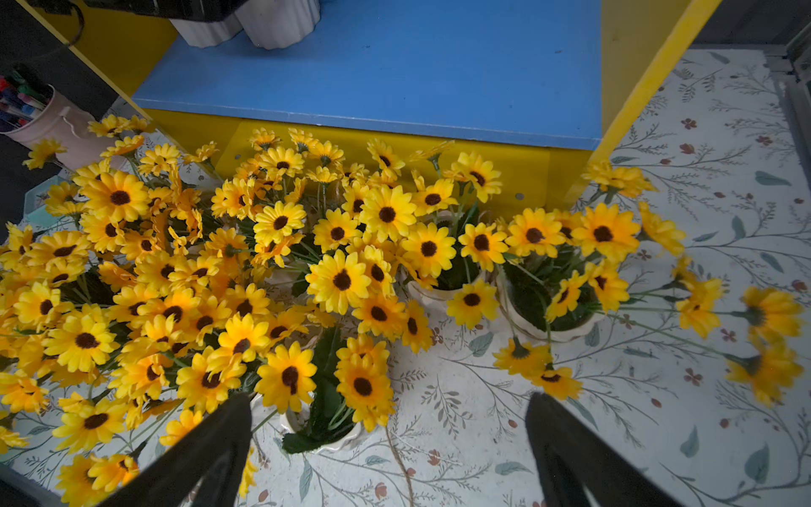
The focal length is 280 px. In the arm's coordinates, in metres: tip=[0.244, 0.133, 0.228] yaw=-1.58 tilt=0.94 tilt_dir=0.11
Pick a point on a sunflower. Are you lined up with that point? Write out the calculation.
Sunflower: at (474, 301)
Spot straight below the gripper: (427, 406)
Gap right in the picture ≈ 0.042 m
Gap up in the picture ≈ 0.064 m
Picture right, in the arm's axes = (cos(yaw), sin(yaw)) = (cos(-1.58), sin(-1.58)) = (-0.009, -1.000)
Picture up, in the arm's axes = (-sin(yaw), cos(yaw)) = (1.000, -0.009)
Move = gap right · picture right + gap up · picture up = 0.042 · (-0.009, -1.000) + 0.064 · (1.000, -0.009) = (0.064, -0.043) m
Target = tip + move = (0.244, 0.133) + (0.064, -0.043) = (0.308, 0.090) m
Distance to move = √(0.064² + (-0.043)²) = 0.077 m
Lined up (within 0.02 m)? 0.077 ≥ 0.02, so no
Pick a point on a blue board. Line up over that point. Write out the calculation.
Blue board: at (471, 69)
Spot straight below the gripper: (427, 406)
Gap right in the picture ≈ 0.060 m
Gap up in the picture ≈ 0.263 m
Picture right, in the arm's axes = (cos(yaw), sin(yaw)) = (cos(-1.58), sin(-1.58)) = (-0.009, -1.000)
Picture up, in the arm's axes = (-sin(yaw), cos(yaw)) = (1.000, -0.009)
Move = gap right · picture right + gap up · picture up = 0.060 · (-0.009, -1.000) + 0.263 · (1.000, -0.009) = (0.262, -0.062) m
Target = tip + move = (0.244, 0.133) + (0.262, -0.062) = (0.506, 0.071) m
Distance to move = √(0.262² + (-0.062)²) = 0.269 m
Lined up already (within 0.02 m)? 0.269 ≥ 0.02, so no
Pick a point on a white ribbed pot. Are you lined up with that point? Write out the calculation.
White ribbed pot: at (277, 22)
Spot straight below the gripper: (427, 406)
Gap right in the picture ≈ -0.137 m
Gap up in the picture ≈ 0.342 m
Picture right, in the arm's axes = (cos(yaw), sin(yaw)) = (cos(-1.58), sin(-1.58)) = (-0.009, -1.000)
Picture up, in the arm's axes = (-sin(yaw), cos(yaw)) = (1.000, -0.009)
Move = gap right · picture right + gap up · picture up = -0.137 · (-0.009, -1.000) + 0.342 · (1.000, -0.009) = (0.343, 0.134) m
Target = tip + move = (0.244, 0.133) + (0.343, 0.134) = (0.587, 0.267) m
Distance to move = √(0.343² + 0.134²) = 0.368 m
Lined up (within 0.02 m)? 0.368 ≥ 0.02, so no
